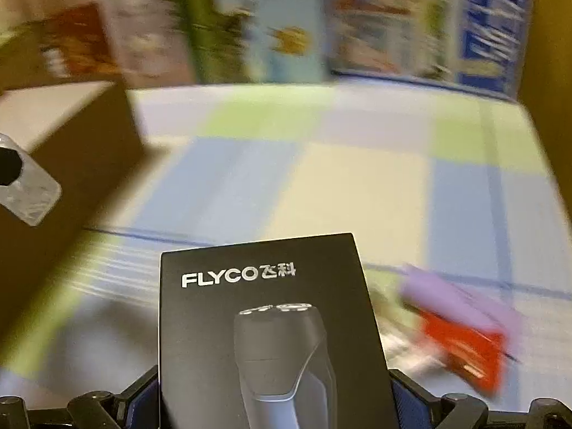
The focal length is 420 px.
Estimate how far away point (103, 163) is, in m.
0.41
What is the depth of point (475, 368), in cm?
24.8
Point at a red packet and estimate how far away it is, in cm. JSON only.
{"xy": [476, 353], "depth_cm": 25.2}
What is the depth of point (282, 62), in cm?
53.8
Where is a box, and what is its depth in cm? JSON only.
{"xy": [276, 386], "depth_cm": 11.5}
